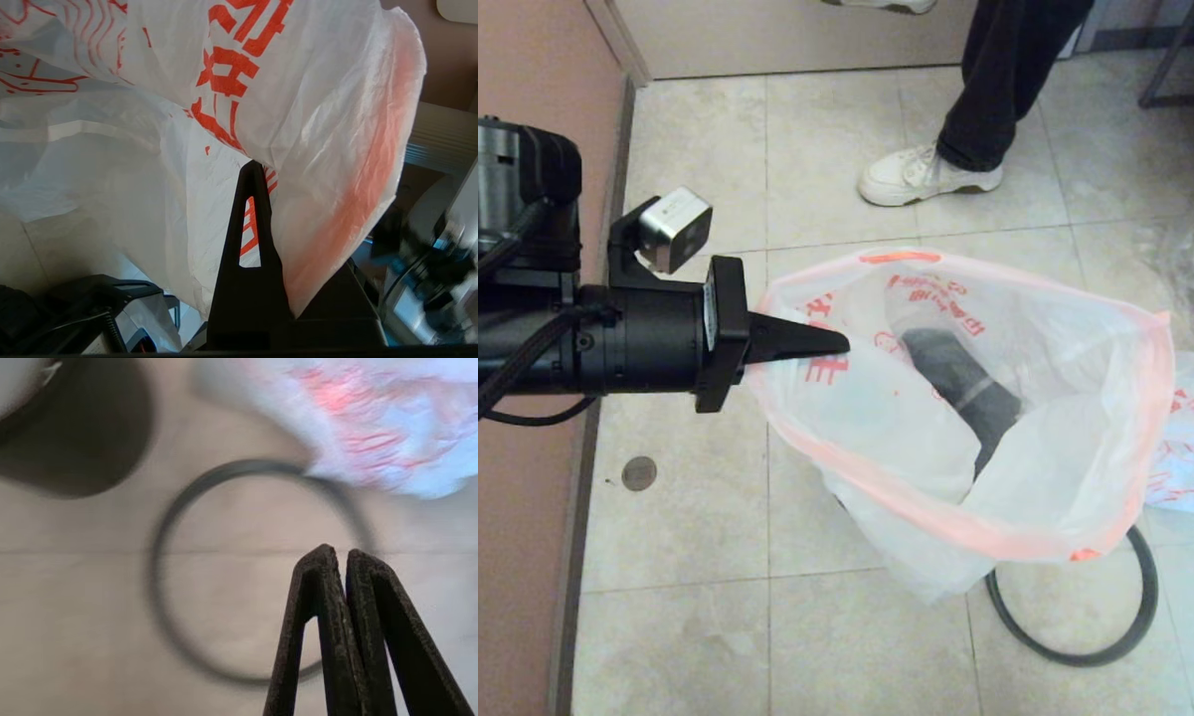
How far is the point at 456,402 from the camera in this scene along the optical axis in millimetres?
494

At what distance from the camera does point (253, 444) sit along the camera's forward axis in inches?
26.65

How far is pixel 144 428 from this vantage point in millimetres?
652

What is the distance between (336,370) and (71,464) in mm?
259

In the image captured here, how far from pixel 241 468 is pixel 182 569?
13.0 centimetres

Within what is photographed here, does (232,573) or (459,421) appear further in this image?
(232,573)

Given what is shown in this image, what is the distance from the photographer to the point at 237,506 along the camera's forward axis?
0.672m

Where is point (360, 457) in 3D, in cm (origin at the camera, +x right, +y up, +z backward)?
(12.0, 7.7, -58.5)

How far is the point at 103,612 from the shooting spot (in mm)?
678

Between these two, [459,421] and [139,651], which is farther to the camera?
[139,651]

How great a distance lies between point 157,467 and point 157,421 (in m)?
0.052

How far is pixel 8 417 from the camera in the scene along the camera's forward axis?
0.440m

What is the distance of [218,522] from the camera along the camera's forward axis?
0.673 m

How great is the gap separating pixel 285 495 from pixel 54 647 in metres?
0.308

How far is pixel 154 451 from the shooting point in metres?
0.692

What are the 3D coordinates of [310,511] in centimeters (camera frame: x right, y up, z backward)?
(8.0, 2.8, -66.0)

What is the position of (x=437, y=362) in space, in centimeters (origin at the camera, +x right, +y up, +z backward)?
(16.0, 14.0, -47.6)

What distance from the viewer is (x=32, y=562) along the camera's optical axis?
2.283 feet

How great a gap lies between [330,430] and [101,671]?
361 mm

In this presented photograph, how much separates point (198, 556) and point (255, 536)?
0.067 m
